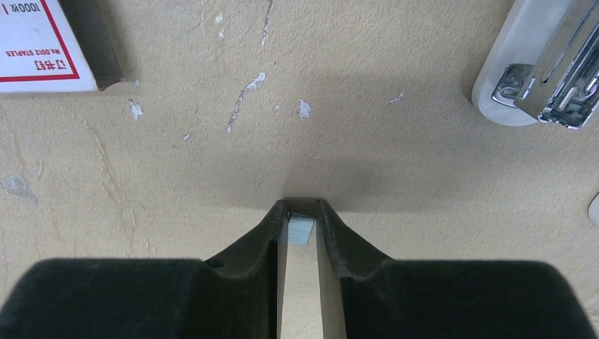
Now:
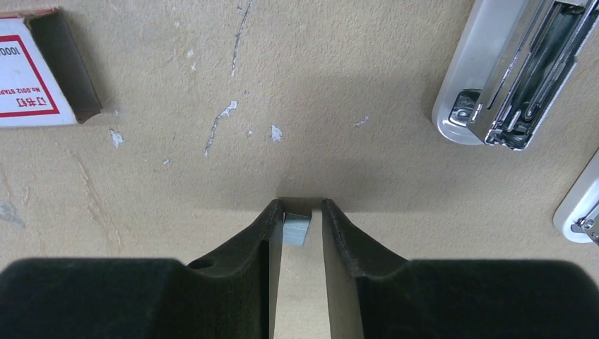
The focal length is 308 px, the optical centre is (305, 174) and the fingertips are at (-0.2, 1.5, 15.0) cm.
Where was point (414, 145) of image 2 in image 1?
[449, 126]
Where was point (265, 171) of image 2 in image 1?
[290, 149]
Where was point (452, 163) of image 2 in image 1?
[487, 147]
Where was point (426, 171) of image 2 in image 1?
[460, 154]
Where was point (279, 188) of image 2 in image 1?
[303, 168]
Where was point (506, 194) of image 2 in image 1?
[541, 182]
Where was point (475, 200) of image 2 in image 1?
[508, 187]
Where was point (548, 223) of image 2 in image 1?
[582, 214]
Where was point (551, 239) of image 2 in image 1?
[583, 230]
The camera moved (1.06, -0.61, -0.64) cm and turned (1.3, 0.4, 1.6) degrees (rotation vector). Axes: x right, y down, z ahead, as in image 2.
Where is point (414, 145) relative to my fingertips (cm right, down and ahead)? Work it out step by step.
Same point in image 1: (449, 126)
Lens distortion: small
Without the rotation = (449, 126) rotated by (-1.3, -0.4, -1.6) degrees = (445, 129)
Shift in x = 445 - 414 = 31 px
Pixels from centre = 445 - 305 = 140 px
Depth = (focal length * move right - pixels from centre * move ahead) / shift = (308 * 1.06 - 140 * (-0.64)) / 31 = (326.48 - (-89.6)) / 31 = 416.08 / 31 = 13.4 cm
Right of the camera = (x - centre x) * depth / focal length = (414 - 305) * 13.4 / 308 = 4.7 cm
Down from the camera = (y - centre y) * depth / focal length = (145 - 174) * 13.4 / 308 = -1.3 cm
From the fingertips = (right, down, depth) - fingertips = (4.7, -1.3, 13.4) - (-0.2, 1.5, 15.0) = (4.9, -2.8, -1.6) cm
Between the fingers? no
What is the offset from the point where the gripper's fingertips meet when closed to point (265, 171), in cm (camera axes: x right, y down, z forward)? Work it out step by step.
Same point in image 1: (290, 149)
Lens distortion: small
Without the rotation = (290, 149) rotated by (-1.3, -0.4, -1.6) degrees = (287, 156)
Shift in x = 287 - 265 = 22 px
Pixels from centre = 287 - 305 = -18 px
Depth = (focal length * move right - pixels from centre * move ahead) / shift = (308 * 1.06 - (-18) * (-0.64)) / 22 = (326.48 - 11.52) / 22 = 314.96 / 22 = 14.3 cm
Right of the camera = (x - centre x) * depth / focal length = (265 - 305) * 14.3 / 308 = -1.9 cm
Down from the camera = (y - centre y) * depth / focal length = (171 - 174) * 14.3 / 308 = -0.1 cm
From the fingertips = (right, down, depth) - fingertips = (-1.9, -0.1, 14.3) - (-0.2, 1.5, 15.0) = (-1.7, -1.6, -0.7) cm
Between the fingers? maybe
